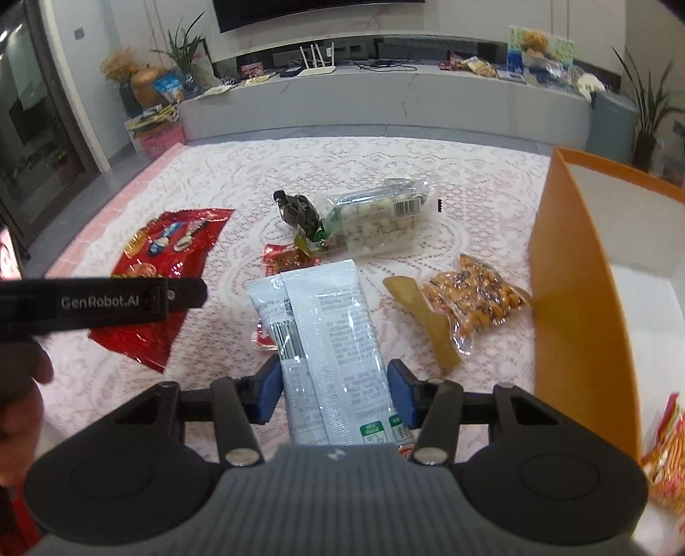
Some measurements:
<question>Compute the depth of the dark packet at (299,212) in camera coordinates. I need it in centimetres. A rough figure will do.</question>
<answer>~31 centimetres</answer>
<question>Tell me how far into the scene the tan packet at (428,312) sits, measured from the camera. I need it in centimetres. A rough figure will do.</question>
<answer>~24 centimetres</answer>
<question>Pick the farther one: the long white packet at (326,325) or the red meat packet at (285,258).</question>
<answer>the red meat packet</answer>
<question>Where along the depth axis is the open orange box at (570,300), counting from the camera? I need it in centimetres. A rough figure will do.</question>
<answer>~16 centimetres</answer>
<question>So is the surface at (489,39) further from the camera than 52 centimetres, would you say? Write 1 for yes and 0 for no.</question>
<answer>1</answer>
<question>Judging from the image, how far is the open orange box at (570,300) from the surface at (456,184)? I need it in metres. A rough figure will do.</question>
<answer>~0.26 metres</answer>
